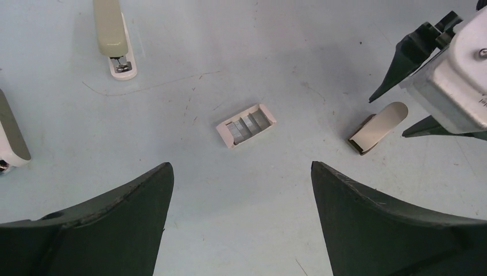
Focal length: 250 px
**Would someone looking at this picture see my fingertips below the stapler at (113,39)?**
yes

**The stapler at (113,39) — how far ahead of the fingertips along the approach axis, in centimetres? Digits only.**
15.9

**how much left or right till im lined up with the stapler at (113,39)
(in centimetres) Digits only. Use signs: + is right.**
-13.3

